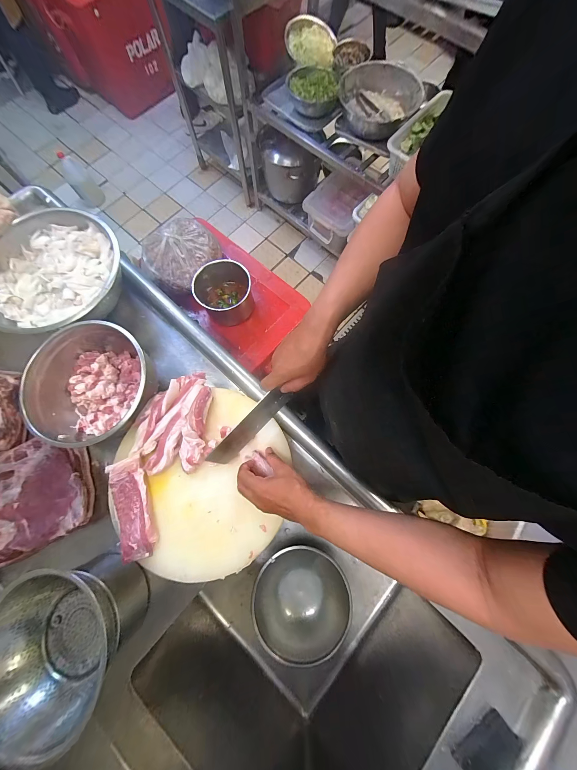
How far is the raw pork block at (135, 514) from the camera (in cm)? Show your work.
Edges: (122, 460), (143, 559)
Actual span ≈ 18.8 cm
Span in the image = sqrt((143 - 122)^2 + (559 - 460)^2) = 101 px
Focal length ≈ 250 px
Depth = focal length * actual span / span in the image = 250 * 18.8 / 101 = 46.5 cm
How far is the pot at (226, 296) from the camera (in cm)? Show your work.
Edges: (223, 258), (223, 326)
Actual span ≈ 23.8 cm
Span in the image = 326 - 258 = 68 px
Depth = focal length * actual span / span in the image = 250 * 23.8 / 68 = 87.5 cm
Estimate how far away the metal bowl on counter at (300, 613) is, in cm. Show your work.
Edges: (300, 545), (300, 666)
Actual span ≈ 35.9 cm
Span in the image = 666 - 545 = 121 px
Depth = focal length * actual span / span in the image = 250 * 35.9 / 121 = 74.2 cm
